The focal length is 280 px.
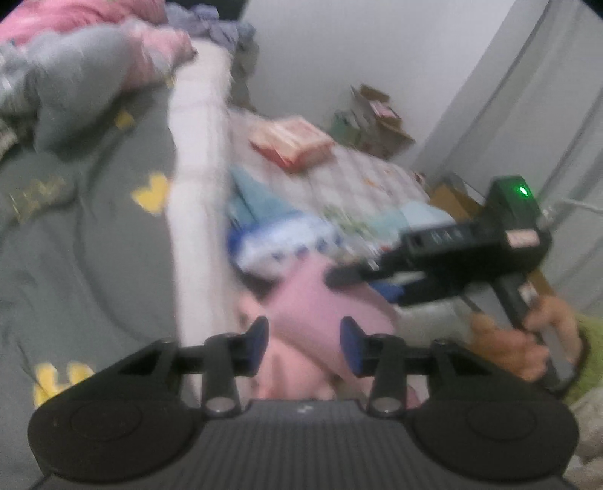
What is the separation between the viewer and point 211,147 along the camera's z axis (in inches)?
13.65

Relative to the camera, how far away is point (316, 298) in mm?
213

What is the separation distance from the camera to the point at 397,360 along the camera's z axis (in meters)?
0.083

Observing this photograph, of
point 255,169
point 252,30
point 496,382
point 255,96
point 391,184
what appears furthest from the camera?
point 255,96

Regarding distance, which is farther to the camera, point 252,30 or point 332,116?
point 332,116

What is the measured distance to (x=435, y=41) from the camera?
55.63 inches

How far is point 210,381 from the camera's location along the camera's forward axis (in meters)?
0.070

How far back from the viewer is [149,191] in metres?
0.265

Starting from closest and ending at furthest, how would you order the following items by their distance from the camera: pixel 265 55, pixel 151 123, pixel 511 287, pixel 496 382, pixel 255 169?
pixel 496 382
pixel 511 287
pixel 151 123
pixel 255 169
pixel 265 55

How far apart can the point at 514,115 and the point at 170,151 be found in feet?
6.323

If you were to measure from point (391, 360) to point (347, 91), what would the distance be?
2166 mm

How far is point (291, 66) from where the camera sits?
1.618 meters

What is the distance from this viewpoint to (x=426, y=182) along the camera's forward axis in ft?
5.901

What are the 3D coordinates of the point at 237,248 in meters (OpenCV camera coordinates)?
(-0.067, -0.008, 0.263)

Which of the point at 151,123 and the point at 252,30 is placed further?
the point at 252,30

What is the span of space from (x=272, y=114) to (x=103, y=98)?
1.791 metres

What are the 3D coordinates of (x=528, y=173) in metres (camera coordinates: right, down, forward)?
(1.298, -0.490, 1.232)

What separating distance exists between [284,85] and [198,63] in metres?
1.204

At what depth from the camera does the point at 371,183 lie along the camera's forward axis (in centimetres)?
63.0

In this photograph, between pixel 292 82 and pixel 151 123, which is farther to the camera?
pixel 292 82

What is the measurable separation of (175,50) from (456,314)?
0.905 meters

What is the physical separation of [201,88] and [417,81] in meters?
1.747

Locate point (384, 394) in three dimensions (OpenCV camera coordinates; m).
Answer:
(0.020, 0.036, 0.065)
